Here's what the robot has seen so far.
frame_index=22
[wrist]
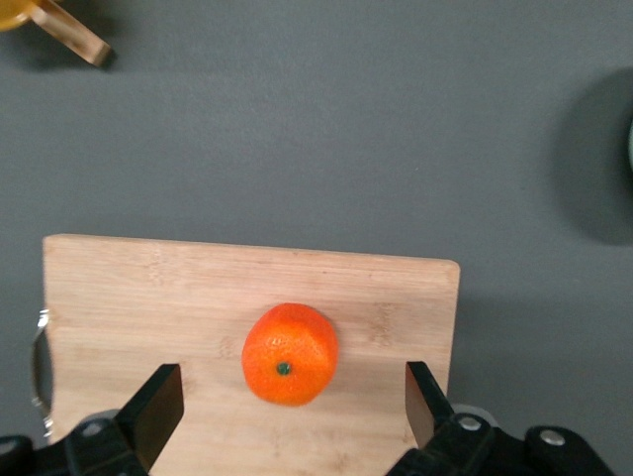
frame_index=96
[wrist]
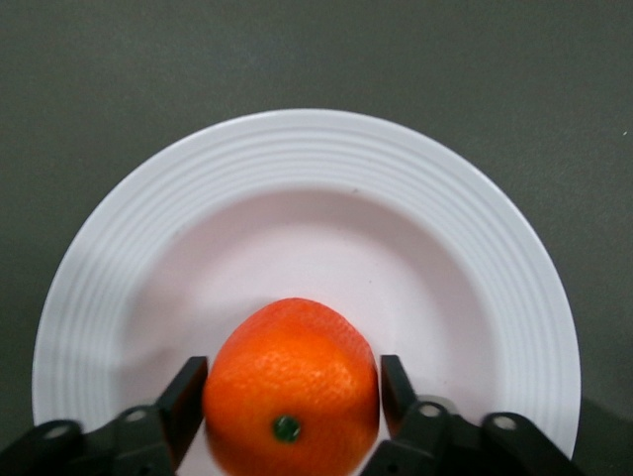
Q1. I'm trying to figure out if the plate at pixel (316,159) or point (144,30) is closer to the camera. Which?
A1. the plate at pixel (316,159)

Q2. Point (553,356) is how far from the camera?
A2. 15.2 cm

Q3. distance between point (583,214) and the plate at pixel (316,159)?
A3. 13.4 cm

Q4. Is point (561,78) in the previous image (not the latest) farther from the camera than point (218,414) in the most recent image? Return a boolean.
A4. true

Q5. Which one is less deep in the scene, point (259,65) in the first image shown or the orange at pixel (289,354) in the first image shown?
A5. the orange at pixel (289,354) in the first image shown

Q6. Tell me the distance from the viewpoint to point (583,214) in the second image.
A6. 18.5 cm

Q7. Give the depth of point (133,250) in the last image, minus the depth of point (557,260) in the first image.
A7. -14.9 cm

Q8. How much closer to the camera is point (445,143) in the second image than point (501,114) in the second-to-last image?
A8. 10.9 cm

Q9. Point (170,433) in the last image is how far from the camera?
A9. 11.6 cm

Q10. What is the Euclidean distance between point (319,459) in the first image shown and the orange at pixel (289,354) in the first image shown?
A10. 12.9 cm

